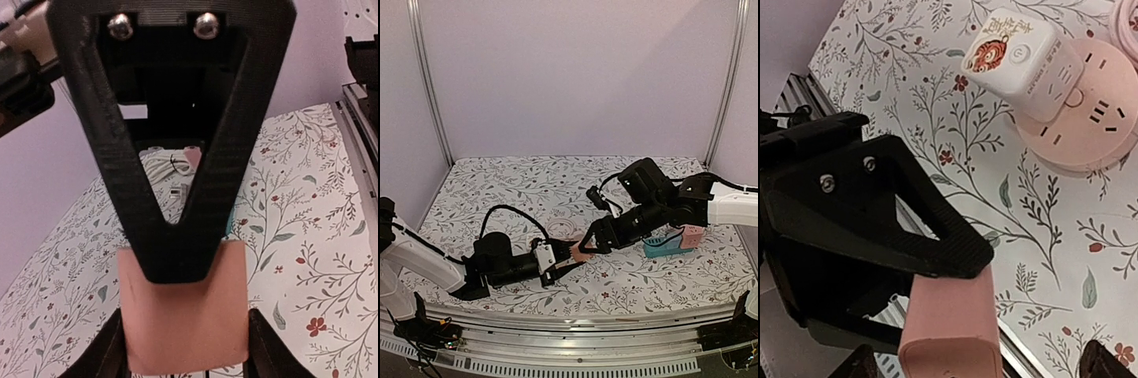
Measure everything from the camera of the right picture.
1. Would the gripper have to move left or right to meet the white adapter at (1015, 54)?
right
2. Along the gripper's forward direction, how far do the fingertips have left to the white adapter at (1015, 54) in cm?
14.9
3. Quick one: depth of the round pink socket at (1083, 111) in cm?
23.2
